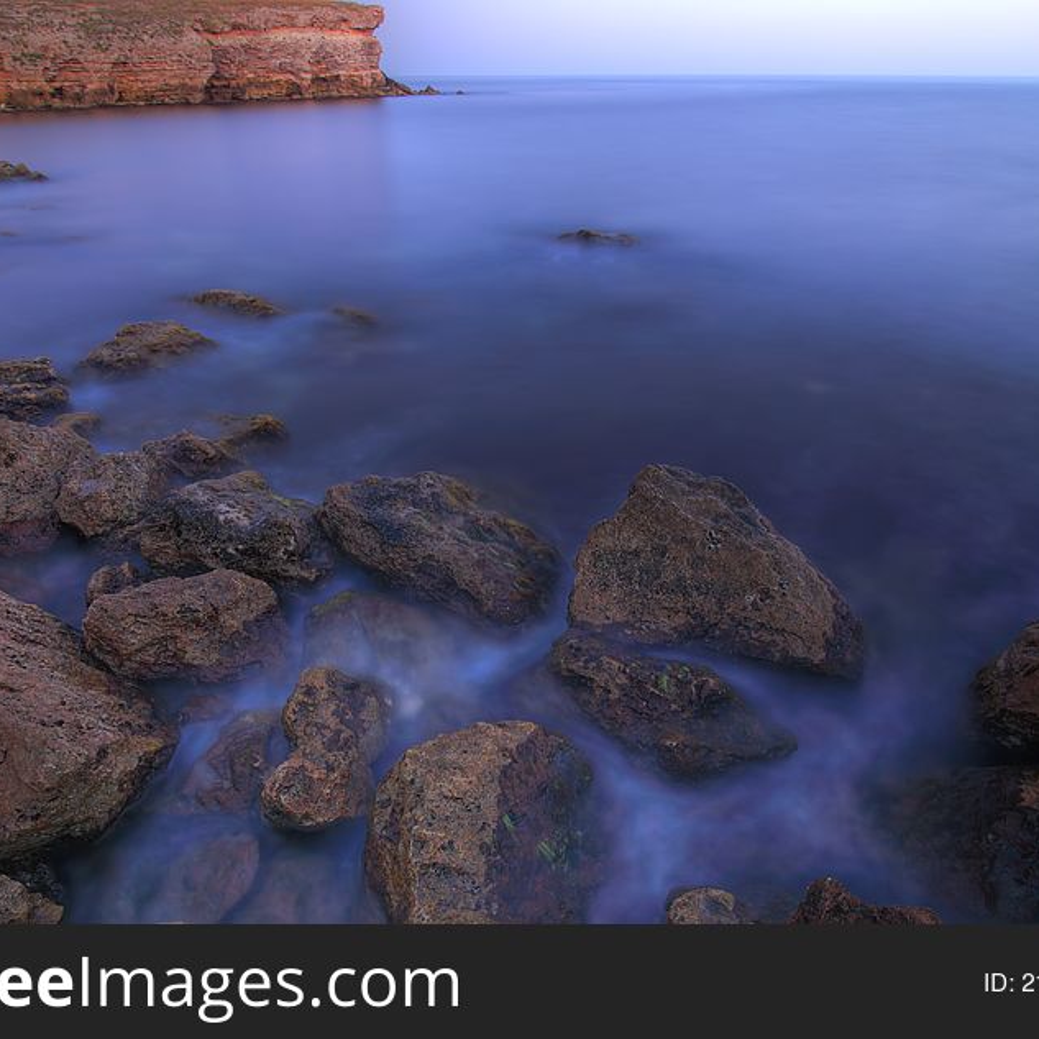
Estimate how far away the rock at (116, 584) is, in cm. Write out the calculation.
Opposite edges: (85, 598), (140, 573)
Real span ≈ 41.8 cm
Apparent span = √((140 - 85)² + (598 - 573)²) = 60 px
Focal length ≈ 750 px
Depth = focal length · real span / apparent span = 750 · 41.8 / 60 = 522.5 cm
